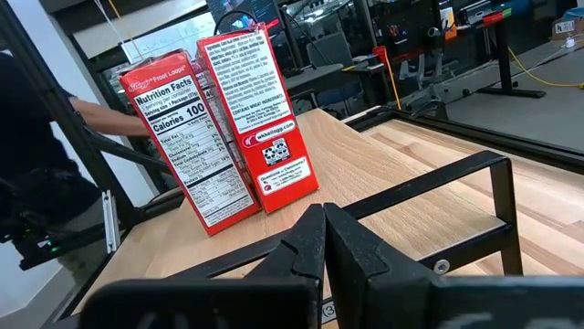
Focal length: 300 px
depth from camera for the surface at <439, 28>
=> The z-distance from the camera to the surface at <439, 28> is 2294 millimeters.
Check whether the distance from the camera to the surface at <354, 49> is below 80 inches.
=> No.
